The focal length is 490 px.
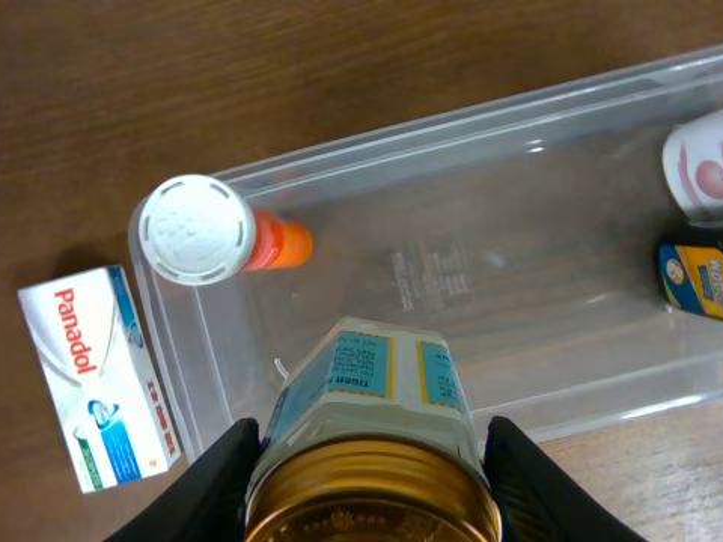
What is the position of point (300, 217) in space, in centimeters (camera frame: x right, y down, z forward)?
(-3.6, -3.2, 29.2)

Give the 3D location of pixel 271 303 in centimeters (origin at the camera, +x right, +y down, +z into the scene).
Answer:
(-5.3, 1.9, 29.5)

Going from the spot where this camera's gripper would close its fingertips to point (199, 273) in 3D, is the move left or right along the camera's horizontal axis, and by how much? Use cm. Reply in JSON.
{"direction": "left", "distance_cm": 5.3}

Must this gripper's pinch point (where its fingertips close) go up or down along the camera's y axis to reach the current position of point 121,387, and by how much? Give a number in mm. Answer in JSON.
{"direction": "down", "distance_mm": 31}

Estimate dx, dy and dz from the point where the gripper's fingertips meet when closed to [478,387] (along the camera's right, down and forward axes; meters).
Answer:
(0.068, 0.037, 0.198)

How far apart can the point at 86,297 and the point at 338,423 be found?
0.247m

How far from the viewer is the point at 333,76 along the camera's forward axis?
0.288 meters

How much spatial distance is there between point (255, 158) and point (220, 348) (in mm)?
115

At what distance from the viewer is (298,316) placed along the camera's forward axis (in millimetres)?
295

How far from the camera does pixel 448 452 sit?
7.4cm

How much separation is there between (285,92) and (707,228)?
244 mm

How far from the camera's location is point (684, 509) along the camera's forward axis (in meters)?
0.291

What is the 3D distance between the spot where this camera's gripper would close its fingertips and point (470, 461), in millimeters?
25

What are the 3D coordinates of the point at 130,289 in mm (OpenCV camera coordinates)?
(-137, 11, 294)

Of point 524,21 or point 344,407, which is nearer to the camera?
point 344,407

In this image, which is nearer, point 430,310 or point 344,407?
point 344,407

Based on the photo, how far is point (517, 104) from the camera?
186 mm

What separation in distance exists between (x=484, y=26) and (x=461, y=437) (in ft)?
0.890

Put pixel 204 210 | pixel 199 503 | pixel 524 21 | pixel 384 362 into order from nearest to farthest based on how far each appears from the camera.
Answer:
1. pixel 199 503
2. pixel 384 362
3. pixel 204 210
4. pixel 524 21

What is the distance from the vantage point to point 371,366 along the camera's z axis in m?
0.093

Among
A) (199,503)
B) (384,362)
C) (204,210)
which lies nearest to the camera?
(199,503)

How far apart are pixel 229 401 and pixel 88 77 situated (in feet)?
0.692

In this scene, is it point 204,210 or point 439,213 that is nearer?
point 204,210

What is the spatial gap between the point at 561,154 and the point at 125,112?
25.9 cm

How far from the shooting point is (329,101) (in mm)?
289

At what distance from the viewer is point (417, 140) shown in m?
0.197

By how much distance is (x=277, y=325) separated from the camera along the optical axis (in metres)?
0.296
